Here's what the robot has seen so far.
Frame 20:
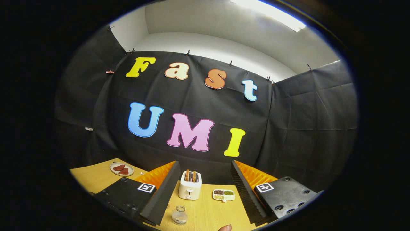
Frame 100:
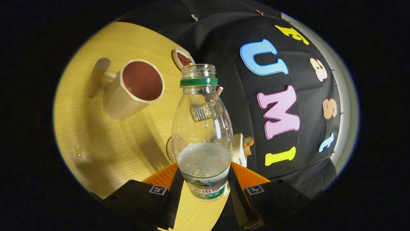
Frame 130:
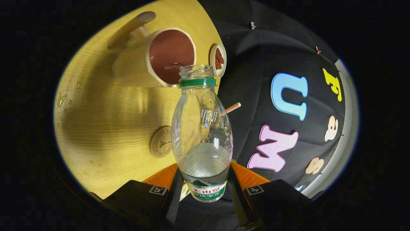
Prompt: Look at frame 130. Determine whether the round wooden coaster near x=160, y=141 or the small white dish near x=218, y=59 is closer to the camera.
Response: The round wooden coaster.

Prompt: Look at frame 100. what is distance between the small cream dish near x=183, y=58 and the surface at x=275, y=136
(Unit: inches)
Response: 32.3 in.

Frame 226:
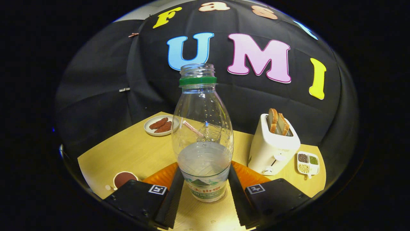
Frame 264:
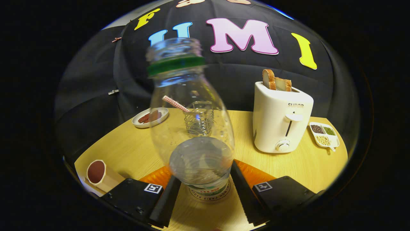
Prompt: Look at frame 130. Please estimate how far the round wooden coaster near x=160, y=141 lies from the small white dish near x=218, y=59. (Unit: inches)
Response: 20.0 in.

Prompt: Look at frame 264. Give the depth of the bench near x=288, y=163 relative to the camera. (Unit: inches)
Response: 6.4 in.

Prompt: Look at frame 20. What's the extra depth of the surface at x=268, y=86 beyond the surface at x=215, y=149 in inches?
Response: 9.4 in.

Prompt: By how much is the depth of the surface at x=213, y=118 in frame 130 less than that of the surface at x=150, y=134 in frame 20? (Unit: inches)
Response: 26.2 in.

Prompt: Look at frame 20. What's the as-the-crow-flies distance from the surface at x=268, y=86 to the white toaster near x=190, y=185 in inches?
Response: 52.1 in.

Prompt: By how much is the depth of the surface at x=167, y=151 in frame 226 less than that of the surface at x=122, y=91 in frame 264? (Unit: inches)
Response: 12.4 in.

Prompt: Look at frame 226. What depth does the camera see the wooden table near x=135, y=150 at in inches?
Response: 13.8 in.

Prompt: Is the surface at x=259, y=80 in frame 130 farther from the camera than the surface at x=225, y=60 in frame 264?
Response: Yep.

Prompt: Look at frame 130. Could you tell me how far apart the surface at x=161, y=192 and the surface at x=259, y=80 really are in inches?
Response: 28.4 in.

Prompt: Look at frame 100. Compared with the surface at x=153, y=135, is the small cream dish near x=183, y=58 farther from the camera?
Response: Yep.

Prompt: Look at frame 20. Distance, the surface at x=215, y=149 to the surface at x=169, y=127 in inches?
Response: 16.5 in.

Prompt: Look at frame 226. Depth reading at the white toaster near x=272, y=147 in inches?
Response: 7.8 in.

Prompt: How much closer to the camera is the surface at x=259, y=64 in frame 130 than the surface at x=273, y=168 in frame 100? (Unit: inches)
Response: 3.4 in.

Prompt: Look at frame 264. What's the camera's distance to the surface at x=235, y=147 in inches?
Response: 9.8 in.

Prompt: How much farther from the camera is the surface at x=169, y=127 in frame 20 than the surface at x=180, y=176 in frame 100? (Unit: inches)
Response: 26.9 in.

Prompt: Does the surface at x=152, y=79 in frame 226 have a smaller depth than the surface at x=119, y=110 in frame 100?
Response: Nope.

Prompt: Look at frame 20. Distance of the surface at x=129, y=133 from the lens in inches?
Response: 28.4 in.

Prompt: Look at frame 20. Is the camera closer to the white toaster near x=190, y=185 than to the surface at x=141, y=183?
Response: Nope.

